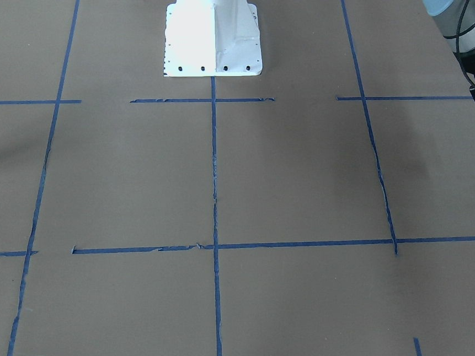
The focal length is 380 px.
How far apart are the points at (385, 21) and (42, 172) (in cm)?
104.4
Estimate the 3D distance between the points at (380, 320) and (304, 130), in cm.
48.1
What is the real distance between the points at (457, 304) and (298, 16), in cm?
88.3
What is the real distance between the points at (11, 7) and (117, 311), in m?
0.940
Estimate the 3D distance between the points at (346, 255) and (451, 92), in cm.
58.0
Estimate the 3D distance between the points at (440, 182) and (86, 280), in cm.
84.2
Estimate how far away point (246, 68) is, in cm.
102.6
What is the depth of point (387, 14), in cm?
115.3
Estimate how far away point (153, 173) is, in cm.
90.1
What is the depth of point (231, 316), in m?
0.777
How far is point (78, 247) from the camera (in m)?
0.817
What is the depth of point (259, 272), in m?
0.813
